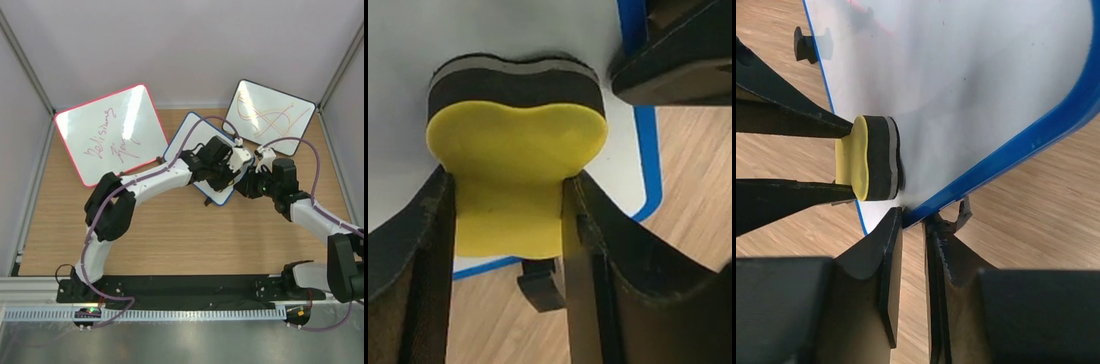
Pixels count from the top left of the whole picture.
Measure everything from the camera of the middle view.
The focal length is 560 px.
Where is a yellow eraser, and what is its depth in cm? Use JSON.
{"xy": [516, 141], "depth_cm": 12.1}
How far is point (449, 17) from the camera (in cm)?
11.6
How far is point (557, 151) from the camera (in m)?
0.123
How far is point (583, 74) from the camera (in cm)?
12.5
